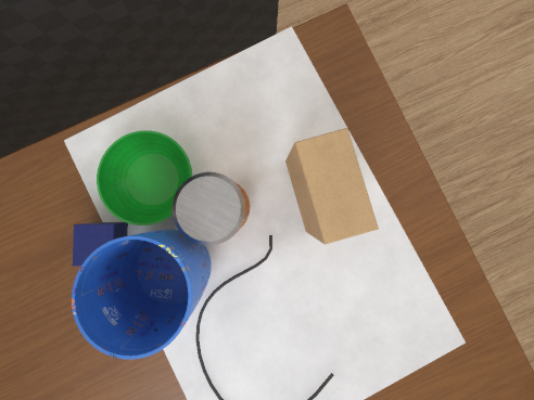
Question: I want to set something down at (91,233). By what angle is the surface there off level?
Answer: 0°

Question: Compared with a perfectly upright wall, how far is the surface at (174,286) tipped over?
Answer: 90°

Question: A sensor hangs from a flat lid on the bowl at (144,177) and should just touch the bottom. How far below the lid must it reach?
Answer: 0.034 m

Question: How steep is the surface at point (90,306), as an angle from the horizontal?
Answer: 90°

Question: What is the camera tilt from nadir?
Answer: 1°

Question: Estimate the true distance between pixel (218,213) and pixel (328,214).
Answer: 0.097 m

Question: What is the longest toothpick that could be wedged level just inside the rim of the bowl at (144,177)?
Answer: 0.101 m

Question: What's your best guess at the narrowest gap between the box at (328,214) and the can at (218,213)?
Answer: 0.054 m

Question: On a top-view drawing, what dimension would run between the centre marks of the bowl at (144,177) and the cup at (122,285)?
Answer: 0.106 m

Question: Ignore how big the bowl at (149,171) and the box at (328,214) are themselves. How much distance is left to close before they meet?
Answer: 0.107 m

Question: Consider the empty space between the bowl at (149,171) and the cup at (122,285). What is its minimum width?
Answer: 0.008 m

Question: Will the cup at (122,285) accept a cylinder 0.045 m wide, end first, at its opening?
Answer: Yes

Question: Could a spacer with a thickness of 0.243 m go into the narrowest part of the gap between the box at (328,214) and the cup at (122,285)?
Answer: No

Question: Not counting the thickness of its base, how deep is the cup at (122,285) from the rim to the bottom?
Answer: 0.145 m

